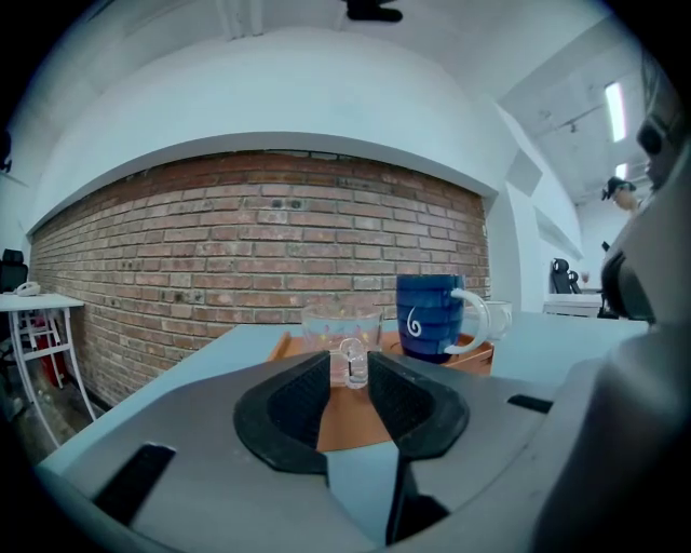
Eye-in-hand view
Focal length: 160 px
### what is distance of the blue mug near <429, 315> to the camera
It's 5.5in away.

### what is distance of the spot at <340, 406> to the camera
It's 4.3in away.

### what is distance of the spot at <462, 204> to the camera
It's 30.0in away.

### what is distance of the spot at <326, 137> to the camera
It's 18.8in away.

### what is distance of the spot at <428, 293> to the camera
It's 5.6in away.

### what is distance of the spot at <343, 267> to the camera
It's 23.4in away.

